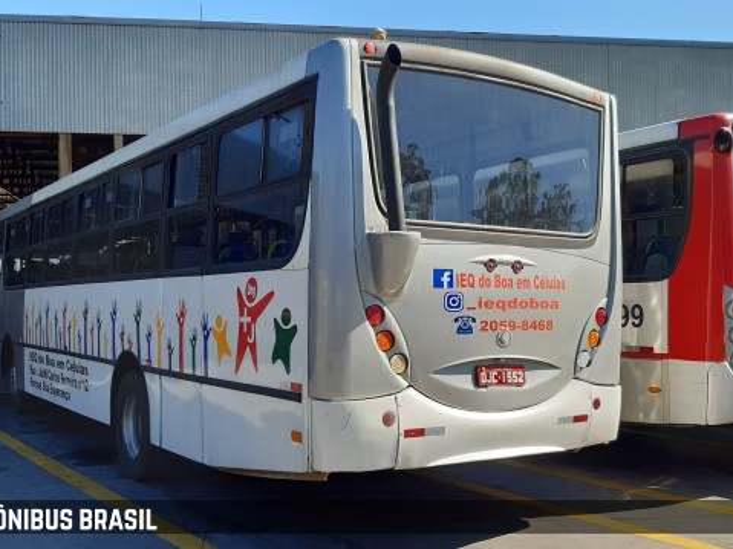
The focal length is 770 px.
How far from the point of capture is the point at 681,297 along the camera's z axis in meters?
6.18

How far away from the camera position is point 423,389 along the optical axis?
4515mm

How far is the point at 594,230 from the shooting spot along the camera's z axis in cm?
545

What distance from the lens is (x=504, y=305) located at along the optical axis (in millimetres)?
4811

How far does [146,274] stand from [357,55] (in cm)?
311

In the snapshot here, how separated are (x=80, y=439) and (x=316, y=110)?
624cm

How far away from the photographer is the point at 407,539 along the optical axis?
5094 mm

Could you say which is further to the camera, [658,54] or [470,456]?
[658,54]

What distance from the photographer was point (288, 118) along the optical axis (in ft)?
15.9

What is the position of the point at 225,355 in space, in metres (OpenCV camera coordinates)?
(-0.95, 0.55, 5.32)

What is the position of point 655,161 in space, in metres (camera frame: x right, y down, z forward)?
(2.53, -0.99, 6.62)

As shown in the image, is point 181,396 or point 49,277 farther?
point 49,277

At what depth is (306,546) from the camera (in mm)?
4983

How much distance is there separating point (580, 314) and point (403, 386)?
1.53 m

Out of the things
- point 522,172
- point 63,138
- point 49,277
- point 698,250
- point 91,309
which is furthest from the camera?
point 63,138

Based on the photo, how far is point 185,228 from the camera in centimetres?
600

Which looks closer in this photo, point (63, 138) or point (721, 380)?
point (721, 380)

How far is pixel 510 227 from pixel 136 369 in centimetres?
375

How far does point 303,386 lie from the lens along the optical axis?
446cm

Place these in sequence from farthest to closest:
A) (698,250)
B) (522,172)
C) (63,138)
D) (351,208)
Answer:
(63,138), (698,250), (522,172), (351,208)

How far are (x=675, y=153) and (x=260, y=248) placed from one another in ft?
12.2

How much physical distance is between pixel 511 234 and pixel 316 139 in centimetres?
141

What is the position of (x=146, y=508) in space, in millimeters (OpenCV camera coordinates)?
(-1697, 1809, 6087)
